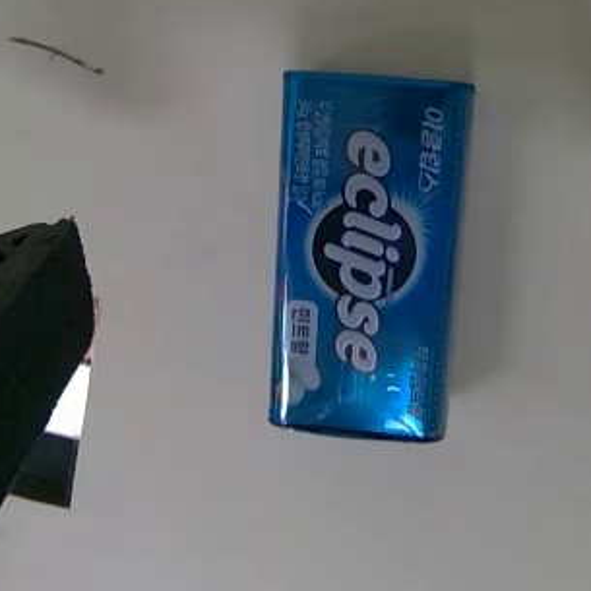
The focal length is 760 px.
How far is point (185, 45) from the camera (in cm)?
17.1
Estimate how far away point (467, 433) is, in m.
0.18
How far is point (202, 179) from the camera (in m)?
0.18
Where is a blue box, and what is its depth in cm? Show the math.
Pixel: (374, 144)
Edge pixels: (350, 435), (379, 78)
Size in pixels = sqrt((379 - 350)^2 + (435 - 78)^2) = 358 px
True size ≈ 7.6 cm
Distance = focal length * true size / size in pixels = 760 * 7.6 / 358 = 16.1 cm
